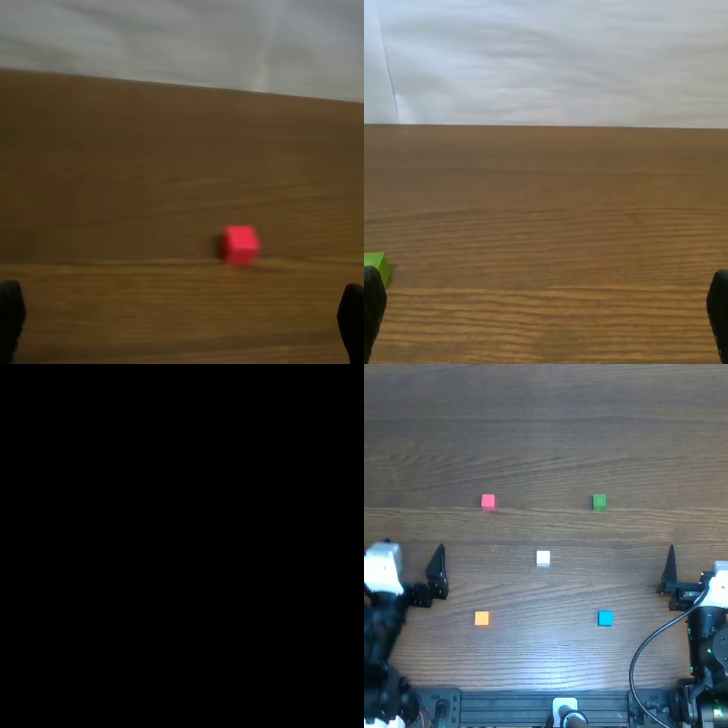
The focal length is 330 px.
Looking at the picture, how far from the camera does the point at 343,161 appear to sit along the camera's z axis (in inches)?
19.69

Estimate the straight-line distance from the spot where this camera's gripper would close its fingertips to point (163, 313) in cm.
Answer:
18.5

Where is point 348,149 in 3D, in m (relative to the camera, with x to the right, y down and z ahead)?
(0.267, -0.051, 0.528)

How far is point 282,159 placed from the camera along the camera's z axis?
0.48 metres

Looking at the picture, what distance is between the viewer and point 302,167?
467mm

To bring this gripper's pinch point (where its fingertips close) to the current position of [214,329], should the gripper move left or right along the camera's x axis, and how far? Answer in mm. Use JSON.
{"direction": "right", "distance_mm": 28}

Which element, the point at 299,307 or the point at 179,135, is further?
the point at 179,135

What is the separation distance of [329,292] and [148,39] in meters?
0.47

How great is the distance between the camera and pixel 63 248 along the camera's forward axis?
0.985 ft

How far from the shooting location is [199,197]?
384 mm

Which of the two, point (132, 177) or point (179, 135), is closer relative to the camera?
point (132, 177)

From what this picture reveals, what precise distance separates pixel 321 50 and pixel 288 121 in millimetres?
161

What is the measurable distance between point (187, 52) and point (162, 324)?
1.537 ft

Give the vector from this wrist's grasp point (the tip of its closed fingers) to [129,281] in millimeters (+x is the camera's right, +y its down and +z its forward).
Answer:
(-44, 51, 188)

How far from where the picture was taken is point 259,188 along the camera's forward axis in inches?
16.36

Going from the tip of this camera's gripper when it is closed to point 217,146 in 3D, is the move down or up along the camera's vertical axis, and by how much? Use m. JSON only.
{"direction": "up", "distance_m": 0.088}

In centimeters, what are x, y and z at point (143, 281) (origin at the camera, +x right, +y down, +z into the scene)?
(-3.3, 8.7, 28.6)

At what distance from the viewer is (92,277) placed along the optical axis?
0.926 ft

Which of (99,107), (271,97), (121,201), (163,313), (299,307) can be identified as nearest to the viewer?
(163,313)

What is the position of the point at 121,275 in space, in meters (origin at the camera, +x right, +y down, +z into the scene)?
(-0.053, 0.082, 0.288)

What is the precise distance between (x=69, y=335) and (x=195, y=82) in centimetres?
49.5

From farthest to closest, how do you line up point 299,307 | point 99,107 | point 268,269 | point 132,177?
point 99,107, point 132,177, point 268,269, point 299,307

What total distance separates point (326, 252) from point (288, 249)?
0.04 m

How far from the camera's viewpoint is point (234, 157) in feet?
1.51

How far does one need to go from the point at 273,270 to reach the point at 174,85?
41.1 cm

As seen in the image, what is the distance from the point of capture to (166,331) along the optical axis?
0.26 m
